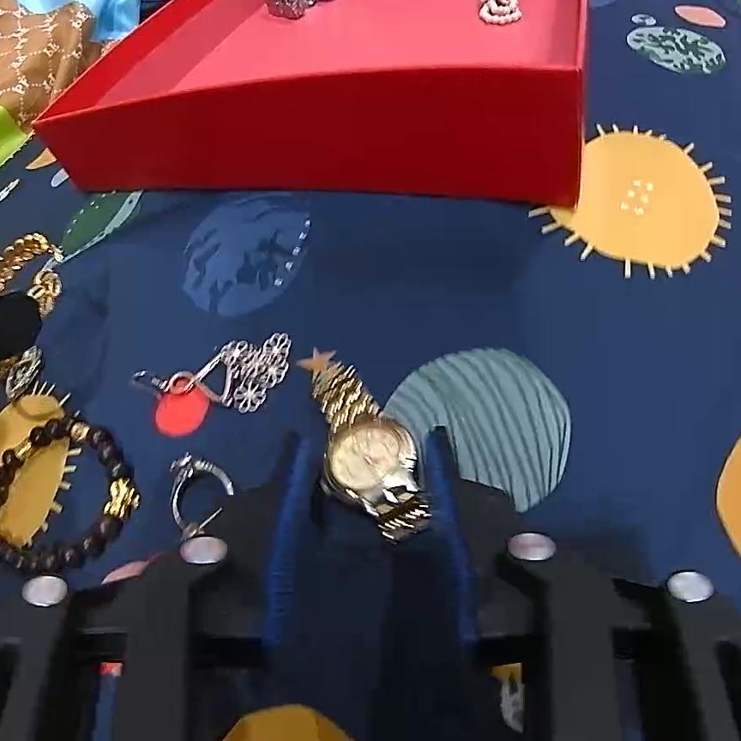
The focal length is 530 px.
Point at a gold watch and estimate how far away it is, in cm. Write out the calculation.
Location: (371, 460)
Edges: (326, 451), (412, 435)
Size in pixels = √((412 - 326)² + (451 - 435)²) = 87 px
Real size ≈ 2.0 cm
Depth = focal length · real size / size in pixels = 530 · 2.0 / 87 = 12.2 cm
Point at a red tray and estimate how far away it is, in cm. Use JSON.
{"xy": [390, 87], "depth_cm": 14.1}
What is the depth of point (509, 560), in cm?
7.2
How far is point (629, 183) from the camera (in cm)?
15.9
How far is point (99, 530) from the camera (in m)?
0.133
